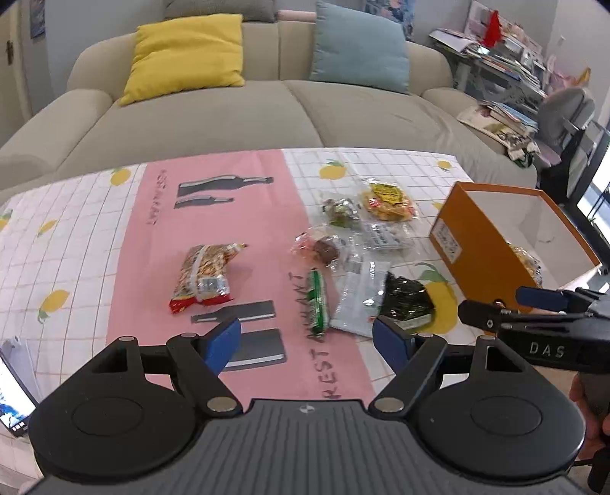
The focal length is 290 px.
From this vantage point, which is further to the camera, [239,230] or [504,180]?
[504,180]

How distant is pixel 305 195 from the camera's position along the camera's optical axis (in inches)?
19.21

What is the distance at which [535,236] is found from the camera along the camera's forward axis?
1.557ft

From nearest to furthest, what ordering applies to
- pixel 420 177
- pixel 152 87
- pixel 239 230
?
pixel 239 230, pixel 420 177, pixel 152 87

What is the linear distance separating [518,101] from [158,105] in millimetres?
1658

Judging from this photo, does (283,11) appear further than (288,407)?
Yes

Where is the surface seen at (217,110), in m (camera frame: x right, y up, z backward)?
(-0.249, 0.404, -0.697)

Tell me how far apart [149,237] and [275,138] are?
393mm

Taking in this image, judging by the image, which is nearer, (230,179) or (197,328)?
(197,328)

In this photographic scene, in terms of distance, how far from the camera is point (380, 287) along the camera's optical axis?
361mm

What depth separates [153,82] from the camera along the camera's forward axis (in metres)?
0.736

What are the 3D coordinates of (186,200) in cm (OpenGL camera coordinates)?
(-20.4, 9.3, -44.7)

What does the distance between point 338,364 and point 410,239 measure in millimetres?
247

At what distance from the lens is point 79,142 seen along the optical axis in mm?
597

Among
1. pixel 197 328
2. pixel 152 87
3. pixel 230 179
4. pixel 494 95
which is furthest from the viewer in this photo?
pixel 494 95

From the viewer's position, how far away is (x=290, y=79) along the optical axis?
1080 millimetres

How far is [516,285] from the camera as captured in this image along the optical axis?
27.9cm

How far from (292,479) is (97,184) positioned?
629 mm

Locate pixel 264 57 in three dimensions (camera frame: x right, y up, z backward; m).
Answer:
(-0.179, 0.843, -0.993)

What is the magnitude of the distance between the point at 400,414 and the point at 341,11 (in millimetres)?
1398

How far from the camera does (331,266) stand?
387 mm

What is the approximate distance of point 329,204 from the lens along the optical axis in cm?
42.5

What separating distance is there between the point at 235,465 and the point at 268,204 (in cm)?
44.0
